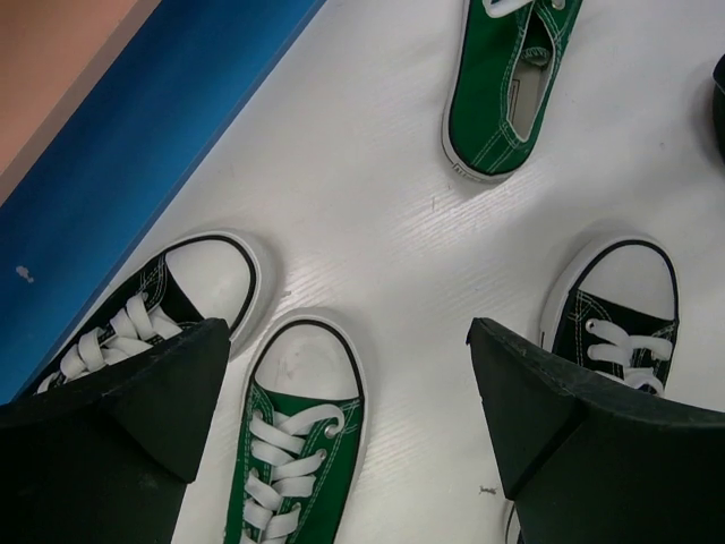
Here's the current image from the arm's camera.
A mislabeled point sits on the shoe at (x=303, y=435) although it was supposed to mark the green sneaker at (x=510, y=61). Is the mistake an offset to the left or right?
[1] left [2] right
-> [1] left
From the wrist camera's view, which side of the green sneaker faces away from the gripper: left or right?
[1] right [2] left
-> [1] right
